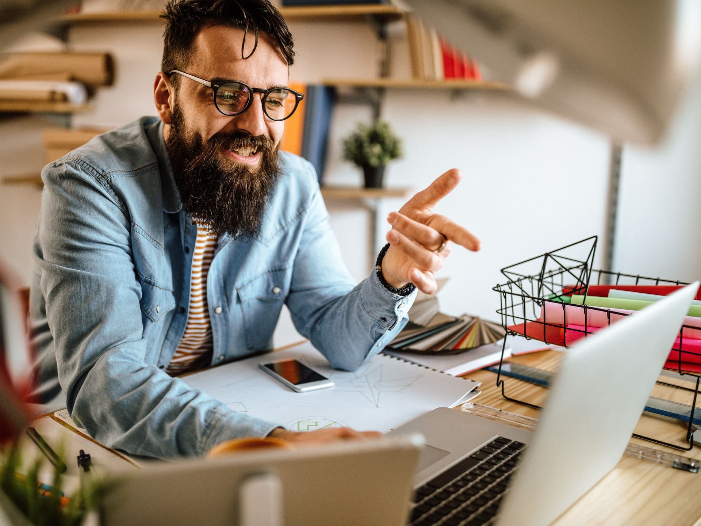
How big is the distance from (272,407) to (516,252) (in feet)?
5.57

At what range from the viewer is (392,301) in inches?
40.3

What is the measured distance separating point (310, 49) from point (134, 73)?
3.02 ft

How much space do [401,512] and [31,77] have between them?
283 centimetres

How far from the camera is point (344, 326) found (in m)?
1.08

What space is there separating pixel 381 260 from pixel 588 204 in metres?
1.46

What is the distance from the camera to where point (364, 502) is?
1.49 ft

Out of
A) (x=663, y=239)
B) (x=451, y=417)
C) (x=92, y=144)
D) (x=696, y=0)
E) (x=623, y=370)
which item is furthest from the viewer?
(x=663, y=239)

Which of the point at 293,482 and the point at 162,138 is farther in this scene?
the point at 162,138

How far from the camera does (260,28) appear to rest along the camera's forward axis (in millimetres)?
1118

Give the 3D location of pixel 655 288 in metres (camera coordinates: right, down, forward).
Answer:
(0.48, 0.04, 0.90)

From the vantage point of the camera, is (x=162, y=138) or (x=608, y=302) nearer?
(x=608, y=302)

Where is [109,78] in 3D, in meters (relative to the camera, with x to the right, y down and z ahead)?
(-1.15, -0.88, 2.71)

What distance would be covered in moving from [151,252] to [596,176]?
175 cm

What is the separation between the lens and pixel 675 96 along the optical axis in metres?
0.27

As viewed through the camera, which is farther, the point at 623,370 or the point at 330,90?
the point at 330,90

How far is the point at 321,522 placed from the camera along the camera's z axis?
1.50ft

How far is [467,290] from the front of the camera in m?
2.44

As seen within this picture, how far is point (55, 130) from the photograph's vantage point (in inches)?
101

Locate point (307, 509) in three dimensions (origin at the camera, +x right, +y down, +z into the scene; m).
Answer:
(-0.03, 0.19, 0.44)

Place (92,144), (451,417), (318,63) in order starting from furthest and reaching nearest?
(318,63), (92,144), (451,417)

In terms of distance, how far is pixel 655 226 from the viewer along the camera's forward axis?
207 cm

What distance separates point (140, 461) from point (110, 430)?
2.9 inches
